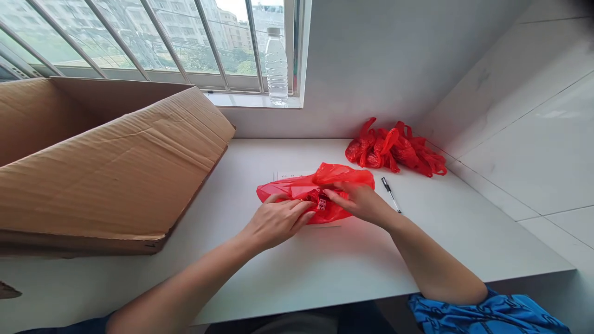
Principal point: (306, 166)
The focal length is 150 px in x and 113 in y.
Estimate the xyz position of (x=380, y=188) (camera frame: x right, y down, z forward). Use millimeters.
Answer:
(221, 87, 435)

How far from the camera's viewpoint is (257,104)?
0.618 m

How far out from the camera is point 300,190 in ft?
1.277

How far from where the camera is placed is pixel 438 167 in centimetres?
47.2

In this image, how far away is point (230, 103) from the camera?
0.597 meters

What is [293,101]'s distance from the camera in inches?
21.44

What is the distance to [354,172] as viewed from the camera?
0.243m

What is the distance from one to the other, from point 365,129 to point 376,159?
176 mm

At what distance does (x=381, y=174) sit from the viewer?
483mm

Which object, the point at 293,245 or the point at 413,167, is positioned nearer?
the point at 293,245

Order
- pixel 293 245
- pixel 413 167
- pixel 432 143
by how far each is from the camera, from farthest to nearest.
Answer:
pixel 432 143
pixel 413 167
pixel 293 245

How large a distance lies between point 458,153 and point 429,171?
0.152m

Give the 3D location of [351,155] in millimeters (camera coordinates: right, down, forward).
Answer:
(162, -55, 523)

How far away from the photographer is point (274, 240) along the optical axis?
0.226 m

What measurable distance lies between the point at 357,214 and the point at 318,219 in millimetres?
72

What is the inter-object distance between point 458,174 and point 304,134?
58.8 cm

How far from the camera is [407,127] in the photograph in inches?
22.58

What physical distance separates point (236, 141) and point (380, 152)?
1.705 ft

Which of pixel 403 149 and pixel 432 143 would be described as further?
pixel 432 143

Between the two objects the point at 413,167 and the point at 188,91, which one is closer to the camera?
the point at 188,91

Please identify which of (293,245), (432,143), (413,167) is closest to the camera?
(293,245)

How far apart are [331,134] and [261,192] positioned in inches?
17.63

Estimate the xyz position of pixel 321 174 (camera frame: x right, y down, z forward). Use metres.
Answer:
(0.024, 0.015, 0.224)
